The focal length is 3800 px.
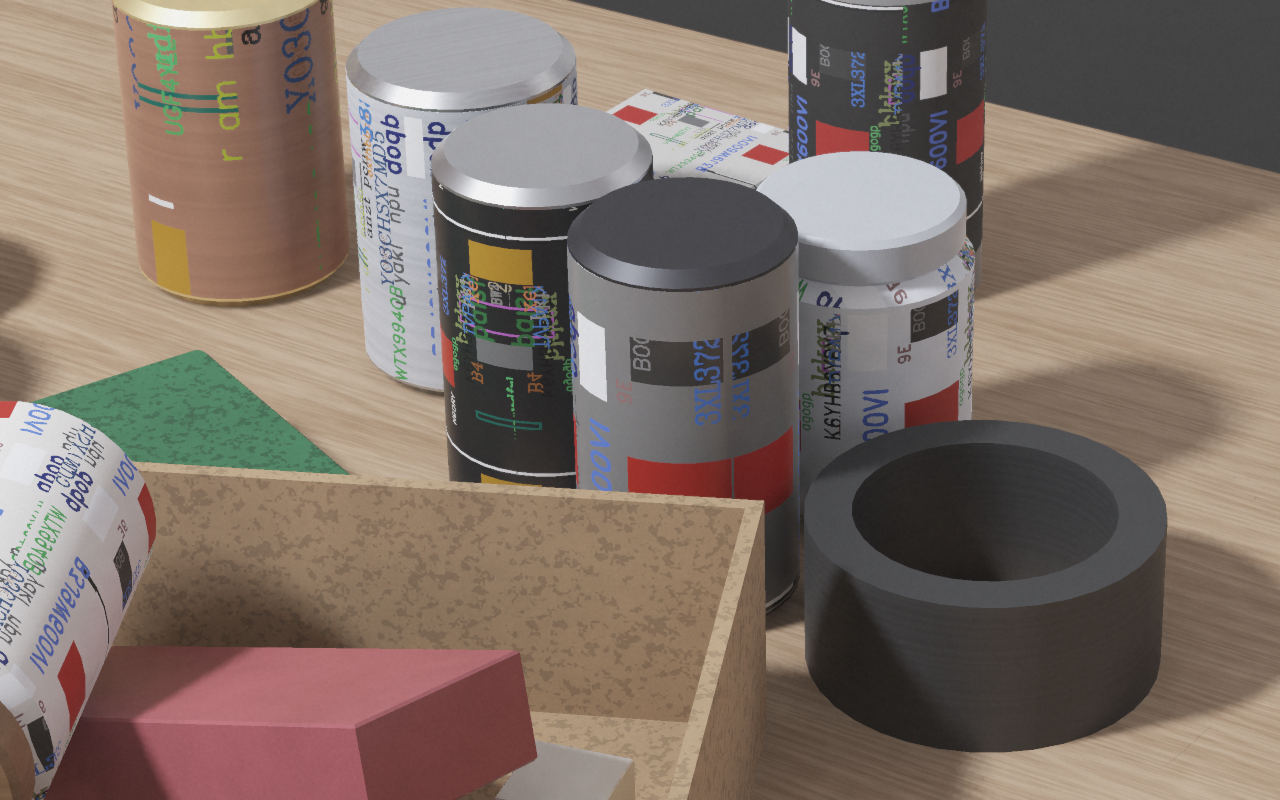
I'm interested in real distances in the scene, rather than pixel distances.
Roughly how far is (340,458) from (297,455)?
68mm

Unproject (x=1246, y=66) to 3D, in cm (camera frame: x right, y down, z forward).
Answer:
(51.2, -28.2, 321.1)

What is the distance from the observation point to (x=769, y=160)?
4.364 feet

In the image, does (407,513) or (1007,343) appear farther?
(1007,343)

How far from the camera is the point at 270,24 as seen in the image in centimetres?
125.4

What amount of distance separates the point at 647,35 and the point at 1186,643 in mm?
468

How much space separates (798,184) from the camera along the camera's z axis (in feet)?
3.776

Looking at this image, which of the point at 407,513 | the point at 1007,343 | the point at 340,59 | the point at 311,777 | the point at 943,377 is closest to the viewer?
the point at 311,777

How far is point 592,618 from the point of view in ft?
3.483

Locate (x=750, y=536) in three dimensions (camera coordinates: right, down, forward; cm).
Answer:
(3.0, 3.7, 102.3)

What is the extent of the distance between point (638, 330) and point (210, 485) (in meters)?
0.127

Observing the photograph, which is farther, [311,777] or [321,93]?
[321,93]

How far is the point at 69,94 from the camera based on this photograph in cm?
145.9

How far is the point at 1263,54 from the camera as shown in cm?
323.1

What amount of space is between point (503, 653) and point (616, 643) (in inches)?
3.59

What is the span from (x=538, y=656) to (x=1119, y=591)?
164mm

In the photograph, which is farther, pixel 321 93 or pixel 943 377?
pixel 321 93

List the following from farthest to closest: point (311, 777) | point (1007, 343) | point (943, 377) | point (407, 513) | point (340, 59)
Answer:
point (340, 59) → point (1007, 343) → point (943, 377) → point (407, 513) → point (311, 777)

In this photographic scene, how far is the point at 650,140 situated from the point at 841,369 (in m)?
0.235

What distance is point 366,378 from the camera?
125.8 cm

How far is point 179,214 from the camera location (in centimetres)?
128.7

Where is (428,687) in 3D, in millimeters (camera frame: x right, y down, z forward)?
(-53, 72, 954)

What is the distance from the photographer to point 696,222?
108.2 cm
